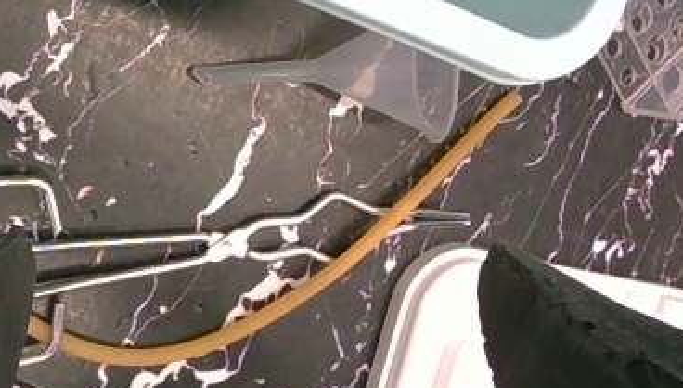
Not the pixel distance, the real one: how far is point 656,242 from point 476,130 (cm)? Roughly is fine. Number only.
15

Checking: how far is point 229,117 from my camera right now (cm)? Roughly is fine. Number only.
34

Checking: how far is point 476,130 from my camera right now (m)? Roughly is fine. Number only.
0.39

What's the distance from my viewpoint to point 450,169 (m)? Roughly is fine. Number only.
0.38

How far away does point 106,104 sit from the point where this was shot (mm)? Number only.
312

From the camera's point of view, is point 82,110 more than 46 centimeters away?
nope

